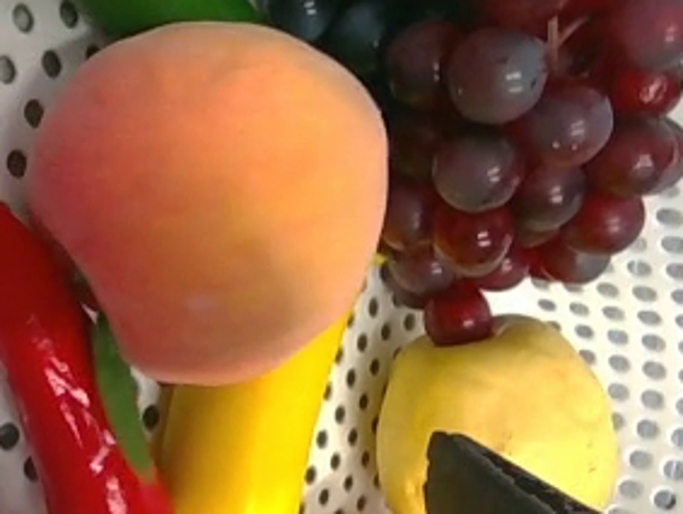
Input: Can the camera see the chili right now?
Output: Yes
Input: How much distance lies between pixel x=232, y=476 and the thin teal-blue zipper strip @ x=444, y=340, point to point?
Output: I can't find the thin teal-blue zipper strip in this picture.
